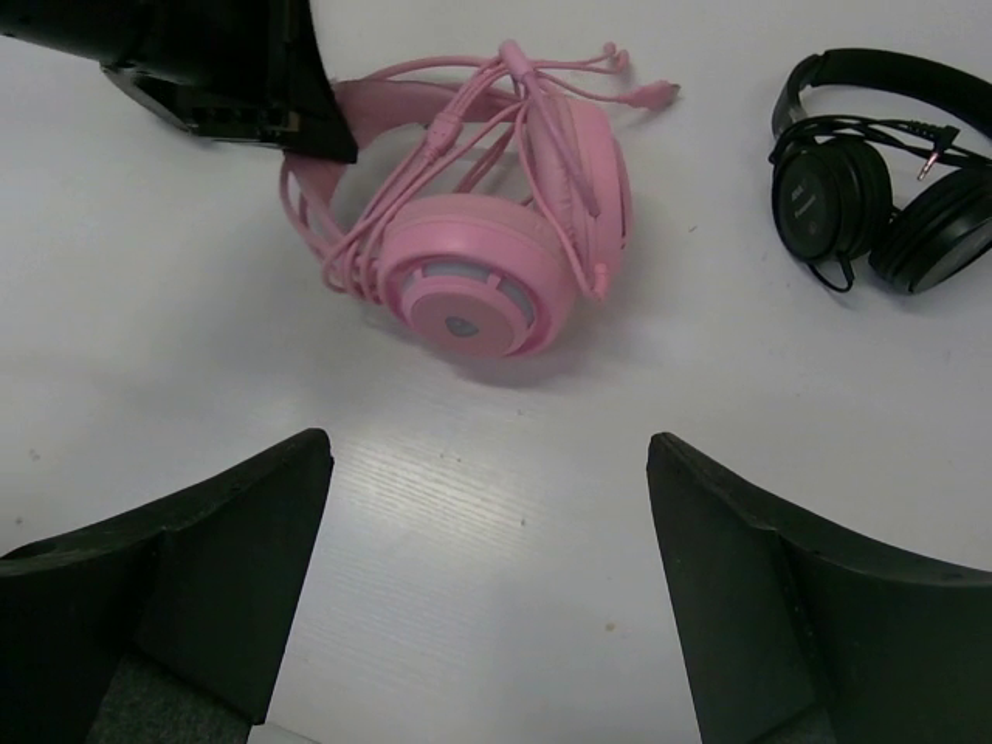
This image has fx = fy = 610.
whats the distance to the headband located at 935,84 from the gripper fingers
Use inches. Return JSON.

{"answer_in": 16.6}

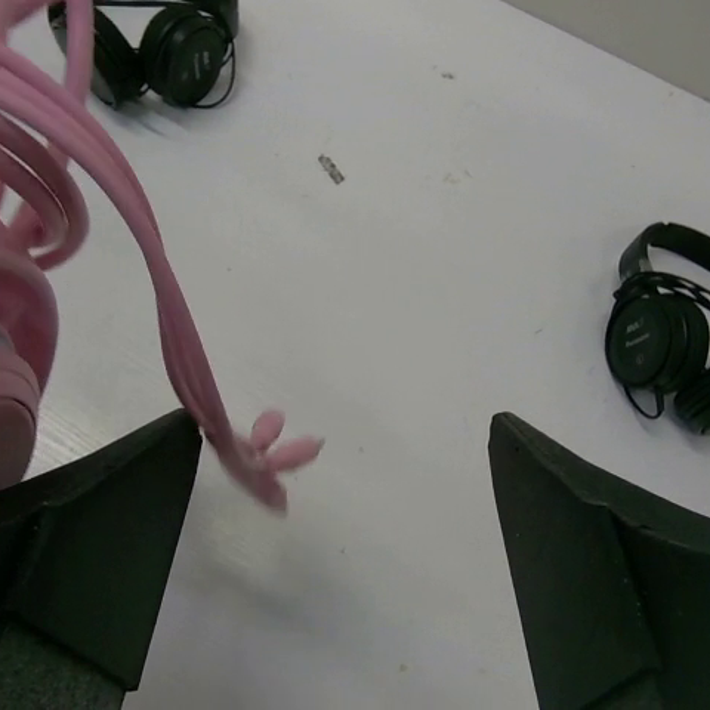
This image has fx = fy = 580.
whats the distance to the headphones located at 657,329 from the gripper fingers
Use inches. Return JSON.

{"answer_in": 11.8}

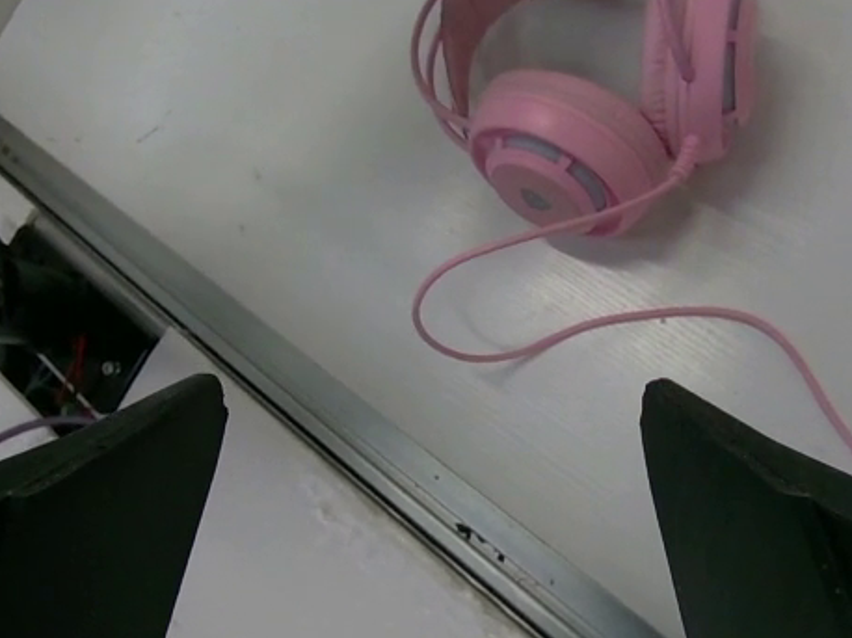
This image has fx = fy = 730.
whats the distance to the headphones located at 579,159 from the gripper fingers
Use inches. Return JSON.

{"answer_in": 8.6}

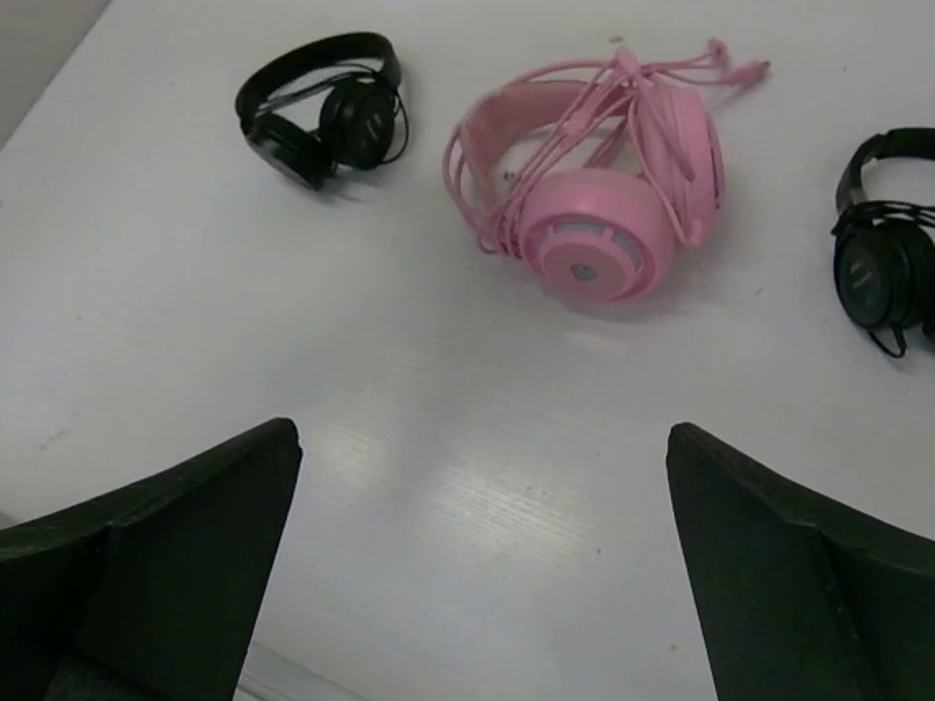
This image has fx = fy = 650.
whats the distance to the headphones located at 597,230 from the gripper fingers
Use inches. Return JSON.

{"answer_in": 10.6}

